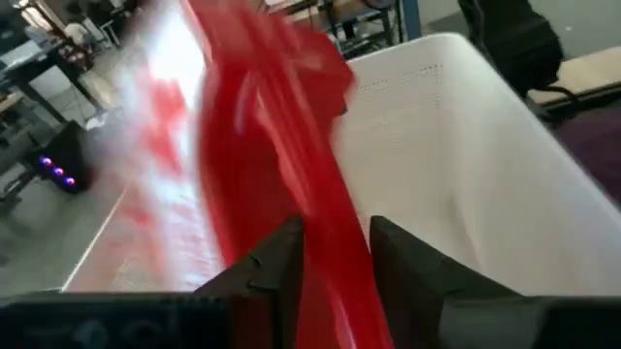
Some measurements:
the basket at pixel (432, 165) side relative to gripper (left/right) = right
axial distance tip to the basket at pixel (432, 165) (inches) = 8.2
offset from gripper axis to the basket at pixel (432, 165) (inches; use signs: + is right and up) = 4.4, -1.7
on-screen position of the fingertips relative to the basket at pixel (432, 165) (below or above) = below
